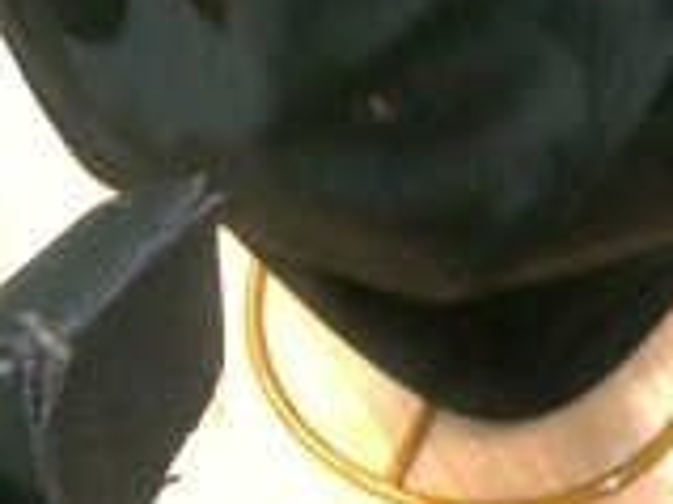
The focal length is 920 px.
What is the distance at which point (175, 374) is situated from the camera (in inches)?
3.51

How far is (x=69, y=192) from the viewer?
1.165 ft

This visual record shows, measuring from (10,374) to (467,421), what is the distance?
0.232 metres

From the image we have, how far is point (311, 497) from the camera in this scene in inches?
10.93

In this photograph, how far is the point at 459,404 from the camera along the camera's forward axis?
0.858ft

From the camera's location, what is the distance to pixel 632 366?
29.3 centimetres

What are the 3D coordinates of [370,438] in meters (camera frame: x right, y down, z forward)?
(0.011, 0.056, 0.286)

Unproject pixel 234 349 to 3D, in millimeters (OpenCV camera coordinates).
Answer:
(-31, 31, 310)

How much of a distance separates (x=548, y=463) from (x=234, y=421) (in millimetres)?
96

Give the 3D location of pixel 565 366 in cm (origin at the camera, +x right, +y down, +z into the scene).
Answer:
(6.6, 3.3, 26.3)

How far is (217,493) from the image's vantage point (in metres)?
0.281

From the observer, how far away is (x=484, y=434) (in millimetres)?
284

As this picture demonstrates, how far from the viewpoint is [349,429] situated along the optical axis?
0.945ft

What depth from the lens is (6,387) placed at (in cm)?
6.8
